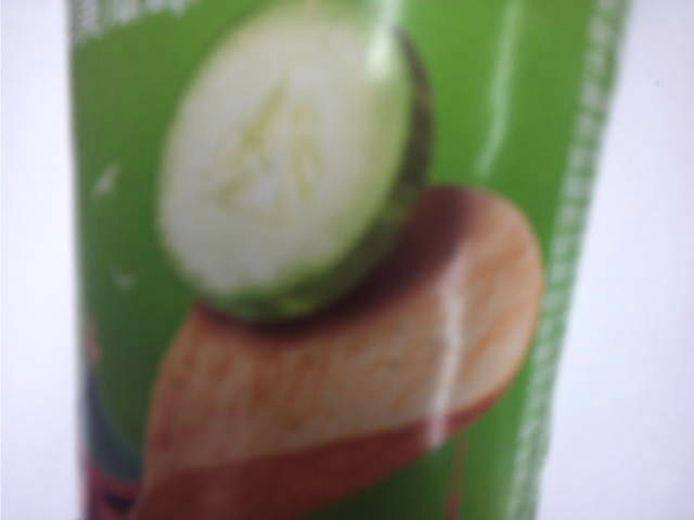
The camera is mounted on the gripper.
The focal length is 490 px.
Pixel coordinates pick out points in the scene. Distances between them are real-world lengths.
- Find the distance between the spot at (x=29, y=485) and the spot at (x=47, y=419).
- 3.5 cm.
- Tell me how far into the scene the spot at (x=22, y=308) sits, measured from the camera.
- 21.9 cm.
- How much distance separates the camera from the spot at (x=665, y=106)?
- 22.1 cm.
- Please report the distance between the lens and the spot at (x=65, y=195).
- 21.4 cm.
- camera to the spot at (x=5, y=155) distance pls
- 21.0 cm.
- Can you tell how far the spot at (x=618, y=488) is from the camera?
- 24.4 cm.
